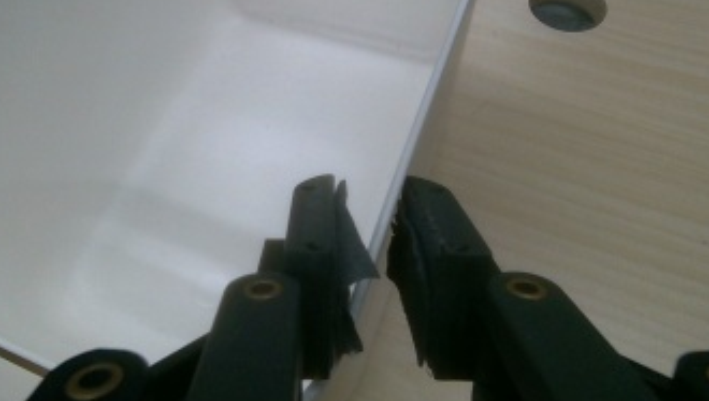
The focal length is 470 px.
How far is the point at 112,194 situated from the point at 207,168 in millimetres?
55

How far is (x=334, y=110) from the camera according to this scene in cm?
28.0

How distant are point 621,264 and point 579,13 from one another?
189 millimetres

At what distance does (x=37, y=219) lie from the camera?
0.232 metres

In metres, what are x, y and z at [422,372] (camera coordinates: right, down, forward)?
(0.031, 0.079, 0.220)

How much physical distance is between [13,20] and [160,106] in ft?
0.297

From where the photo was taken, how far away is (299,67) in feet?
0.962

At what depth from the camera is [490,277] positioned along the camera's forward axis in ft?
0.245

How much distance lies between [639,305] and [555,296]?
0.643ft

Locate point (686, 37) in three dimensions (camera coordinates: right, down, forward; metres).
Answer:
(0.208, -0.103, 0.301)

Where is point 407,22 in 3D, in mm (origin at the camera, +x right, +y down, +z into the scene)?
(31, -107, 279)

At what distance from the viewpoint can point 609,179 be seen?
26.1cm

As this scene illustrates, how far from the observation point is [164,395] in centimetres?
6.1

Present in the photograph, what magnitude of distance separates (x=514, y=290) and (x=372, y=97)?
224 mm

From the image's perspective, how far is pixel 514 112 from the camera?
0.281 metres

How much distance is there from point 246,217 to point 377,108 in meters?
0.101

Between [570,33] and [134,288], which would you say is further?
[570,33]

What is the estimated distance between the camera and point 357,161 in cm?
26.5

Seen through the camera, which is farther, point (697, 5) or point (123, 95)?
point (697, 5)

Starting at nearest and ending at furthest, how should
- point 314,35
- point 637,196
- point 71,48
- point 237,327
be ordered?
1. point 237,327
2. point 71,48
3. point 637,196
4. point 314,35

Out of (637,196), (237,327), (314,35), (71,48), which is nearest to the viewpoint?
(237,327)

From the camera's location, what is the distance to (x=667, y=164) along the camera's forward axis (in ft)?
0.864

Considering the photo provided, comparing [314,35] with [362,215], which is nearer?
[362,215]
